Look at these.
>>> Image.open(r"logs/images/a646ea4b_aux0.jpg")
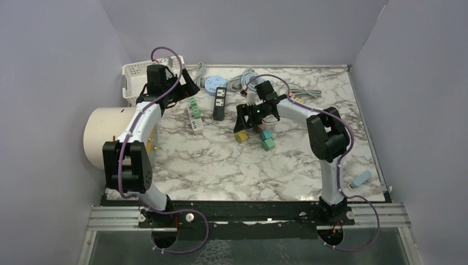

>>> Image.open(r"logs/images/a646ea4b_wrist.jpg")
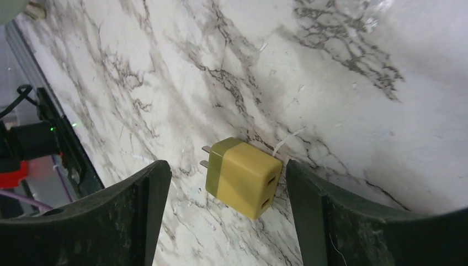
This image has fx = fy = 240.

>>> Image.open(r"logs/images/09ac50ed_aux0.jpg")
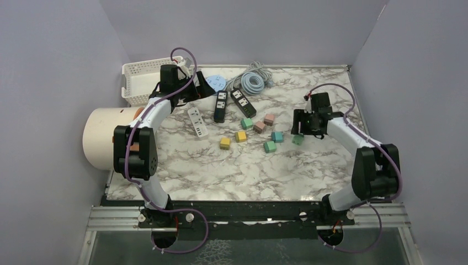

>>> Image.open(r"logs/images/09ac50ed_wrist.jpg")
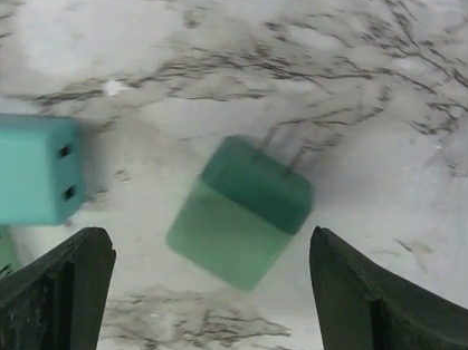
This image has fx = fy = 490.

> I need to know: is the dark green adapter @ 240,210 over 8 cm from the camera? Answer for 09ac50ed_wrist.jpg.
Yes
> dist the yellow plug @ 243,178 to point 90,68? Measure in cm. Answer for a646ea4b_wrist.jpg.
Around 27.5 cm
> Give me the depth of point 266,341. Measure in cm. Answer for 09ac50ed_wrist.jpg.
Around 22.2 cm
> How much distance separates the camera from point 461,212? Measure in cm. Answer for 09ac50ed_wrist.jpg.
Around 19.0 cm
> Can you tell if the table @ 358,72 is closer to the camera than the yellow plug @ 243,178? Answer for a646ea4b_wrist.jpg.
Yes
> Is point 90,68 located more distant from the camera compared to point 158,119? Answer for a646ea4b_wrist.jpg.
Yes
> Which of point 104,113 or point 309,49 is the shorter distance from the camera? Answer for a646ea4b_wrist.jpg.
Point 309,49
